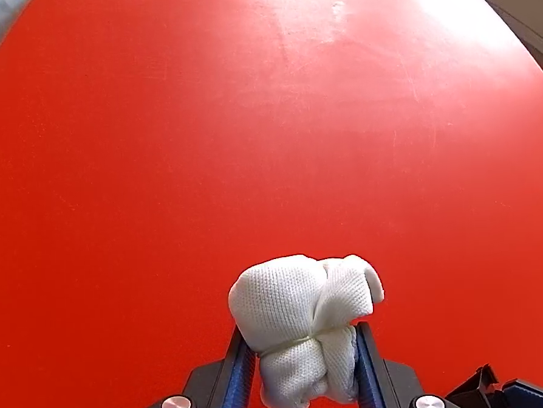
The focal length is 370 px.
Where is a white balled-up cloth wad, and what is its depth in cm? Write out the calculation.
Pixel: (307, 311)
Endpoints: (295, 255), (329, 399)
Apparent span = sqrt((329 - 295)^2 + (399 - 255)^2) = 148 px
Physical span: about 4.1 cm
Depth = focal length * physical span / apparent span = 370 * 4.1 / 148 = 10.2 cm
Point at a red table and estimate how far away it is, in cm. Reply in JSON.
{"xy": [237, 105], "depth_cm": 20.0}
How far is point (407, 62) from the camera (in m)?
0.258
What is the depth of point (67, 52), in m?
0.195
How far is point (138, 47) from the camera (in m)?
0.208
